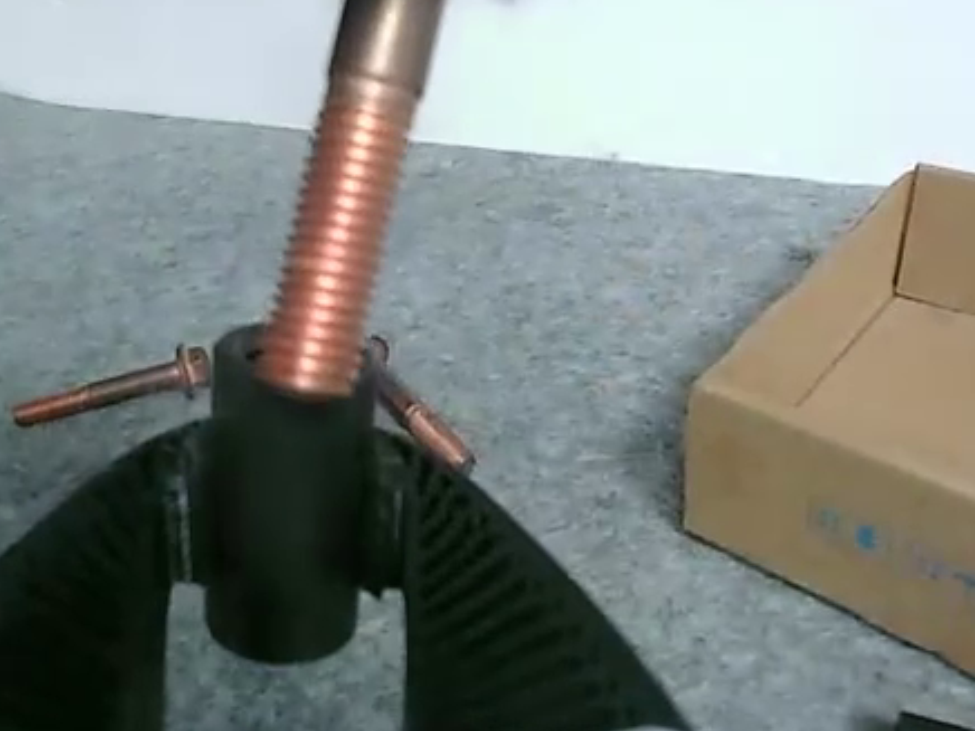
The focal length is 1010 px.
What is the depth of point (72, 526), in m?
0.10
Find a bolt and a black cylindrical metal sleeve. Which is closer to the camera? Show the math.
Bolt: at (186, 374), depth ≈ 37.2 cm
Black cylindrical metal sleeve: at (285, 459), depth ≈ 11.1 cm
Compare the depths: 11.1 < 37.2
Answer: black cylindrical metal sleeve
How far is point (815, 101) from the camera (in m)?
0.44
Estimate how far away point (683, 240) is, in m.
0.42
